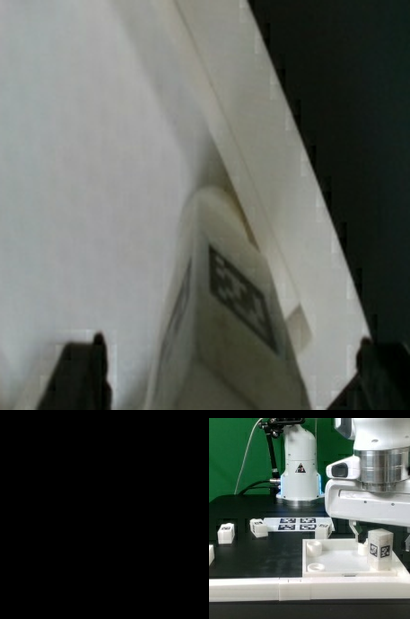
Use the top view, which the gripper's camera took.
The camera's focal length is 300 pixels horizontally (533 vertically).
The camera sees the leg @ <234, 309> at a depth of 3 inches.
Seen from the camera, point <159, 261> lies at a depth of 6 inches.
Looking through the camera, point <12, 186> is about 6 inches away.
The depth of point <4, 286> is 6 inches.
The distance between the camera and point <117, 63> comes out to 5 inches.
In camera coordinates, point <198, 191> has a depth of 6 inches.
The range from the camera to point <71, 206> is 6 inches.
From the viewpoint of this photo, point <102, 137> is 5 inches away.
